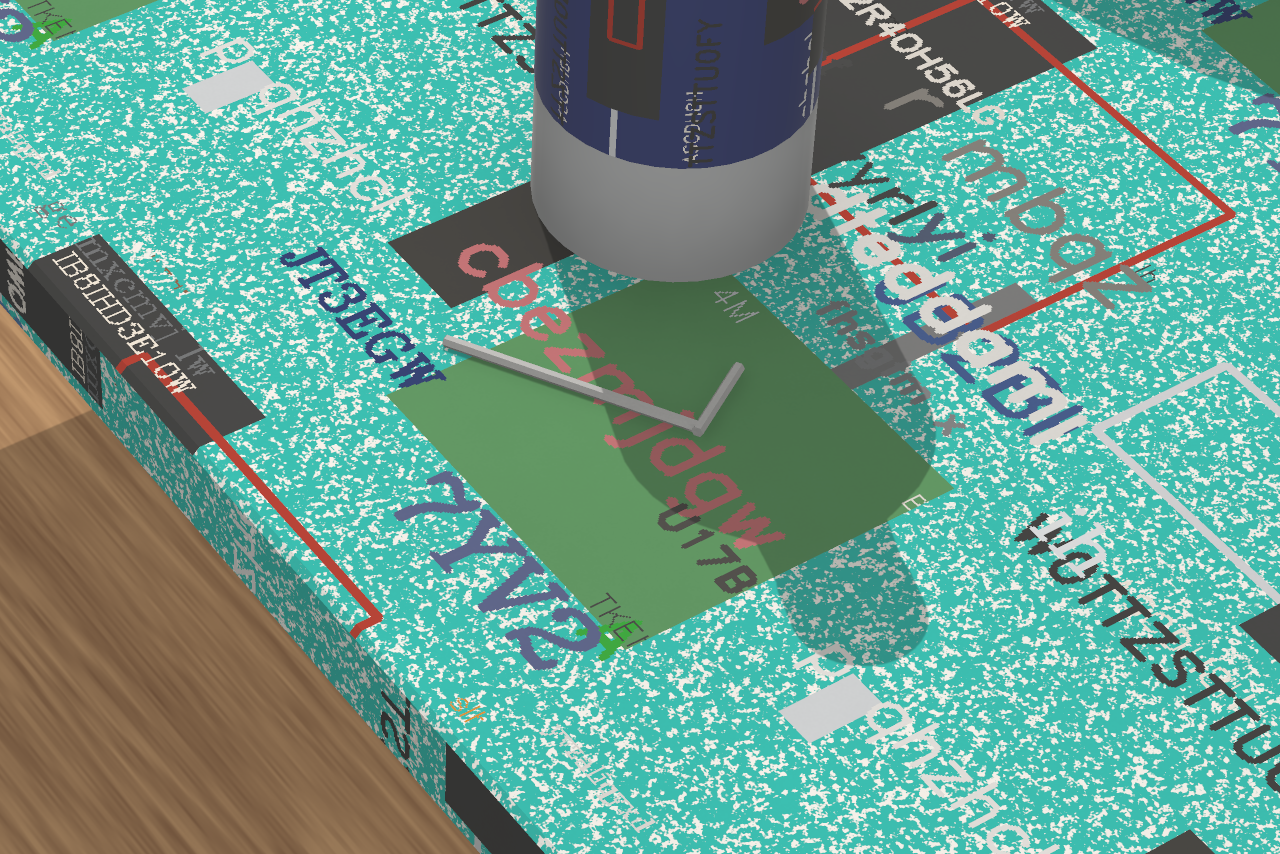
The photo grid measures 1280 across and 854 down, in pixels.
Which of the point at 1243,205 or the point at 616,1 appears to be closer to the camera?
the point at 616,1

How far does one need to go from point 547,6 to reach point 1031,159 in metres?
0.157

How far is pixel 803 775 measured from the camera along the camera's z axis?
1.081m

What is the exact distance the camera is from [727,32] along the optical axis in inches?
45.15

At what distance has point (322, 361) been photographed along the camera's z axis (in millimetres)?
1177

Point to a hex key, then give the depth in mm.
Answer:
(601, 392), 1169 mm

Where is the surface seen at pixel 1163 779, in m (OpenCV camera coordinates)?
(0.126, 0.085, 1.085)

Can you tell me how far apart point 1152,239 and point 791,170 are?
10.4 centimetres

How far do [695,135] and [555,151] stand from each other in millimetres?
45

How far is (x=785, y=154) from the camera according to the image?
1.191 metres

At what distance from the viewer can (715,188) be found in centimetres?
118.3

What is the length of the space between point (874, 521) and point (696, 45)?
129 millimetres

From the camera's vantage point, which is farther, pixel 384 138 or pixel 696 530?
pixel 384 138

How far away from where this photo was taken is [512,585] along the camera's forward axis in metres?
1.122

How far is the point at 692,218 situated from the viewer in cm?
118.9

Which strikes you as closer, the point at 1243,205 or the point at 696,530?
the point at 696,530

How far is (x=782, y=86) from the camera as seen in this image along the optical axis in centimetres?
117.1

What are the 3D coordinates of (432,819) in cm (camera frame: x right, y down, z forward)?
(-9.0, 16.9, 195.3)
